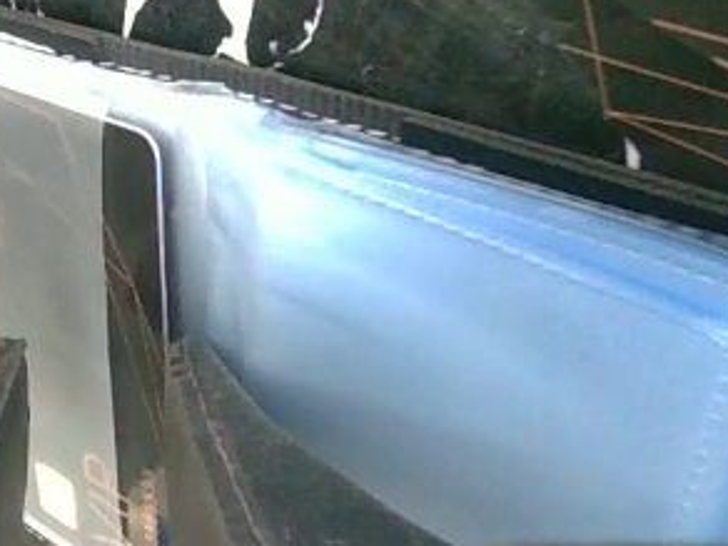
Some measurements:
From where the picture was taken, the spot at pixel 310,337 is about 13.5 cm away.
Measured point to point, the spot at pixel 365,417 and the spot at pixel 691,230 are 4.5 cm apart.
The camera is separated from the spot at pixel 469,372 by 12.5 cm.
Comparing the spot at pixel 691,230 and the spot at pixel 365,417, the more distant object is the spot at pixel 365,417.
The z-distance from the camera to the spot at pixel 263,21 is 12.7 cm.
